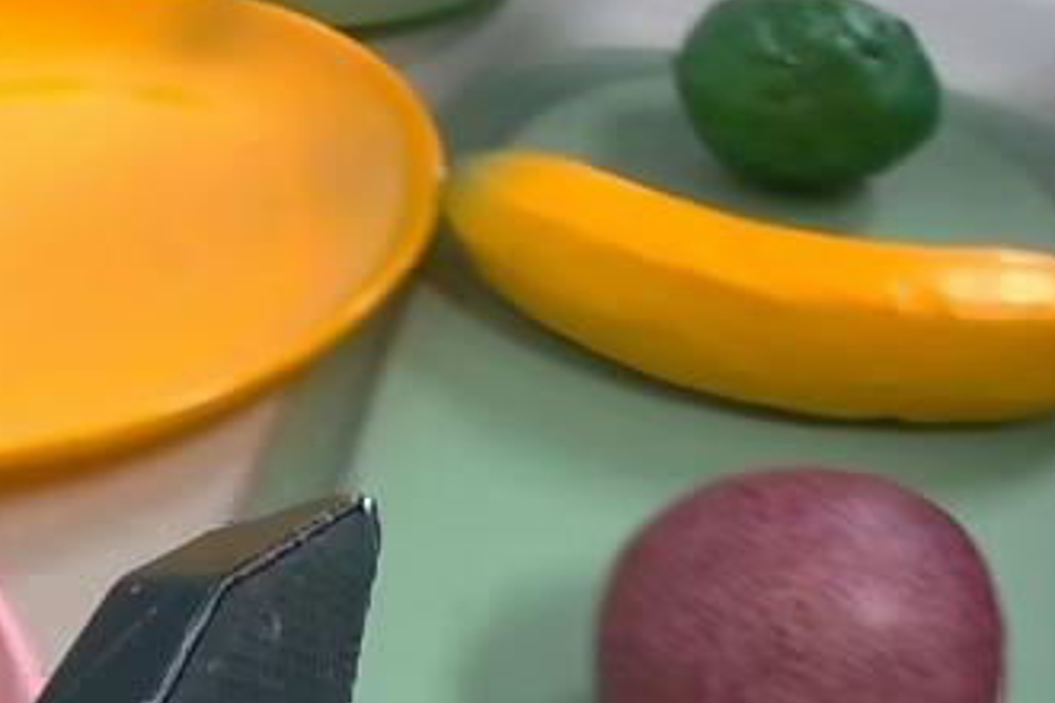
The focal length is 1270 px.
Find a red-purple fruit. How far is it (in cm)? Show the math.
Position in the image: (804, 631)
Endpoints: (599, 659), (1002, 659)
Span in the image = 1002 - 599 = 403 px
Actual span: about 5.7 cm
Distance from the camera = focal length * actual span / span in the image = 1270 * 5.7 / 403 = 18.0 cm
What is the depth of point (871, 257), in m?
0.270
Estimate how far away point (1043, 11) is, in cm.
47.6
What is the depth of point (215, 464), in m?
0.248
